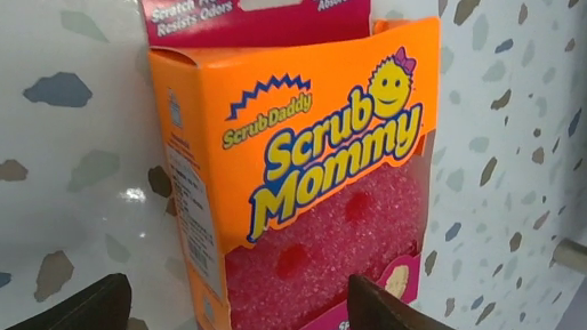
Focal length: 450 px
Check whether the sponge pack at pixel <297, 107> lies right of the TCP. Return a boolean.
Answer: true
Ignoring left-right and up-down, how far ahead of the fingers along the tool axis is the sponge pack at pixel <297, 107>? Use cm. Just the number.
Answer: 3.7
